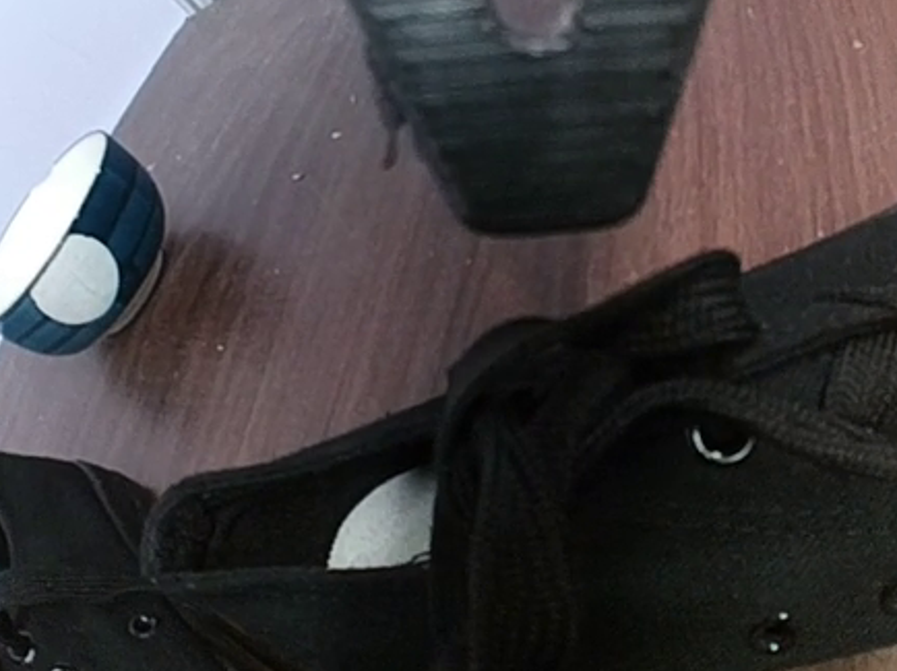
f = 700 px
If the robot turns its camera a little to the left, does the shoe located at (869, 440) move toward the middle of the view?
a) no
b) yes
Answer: a
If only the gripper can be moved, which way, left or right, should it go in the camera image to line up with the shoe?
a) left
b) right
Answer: b
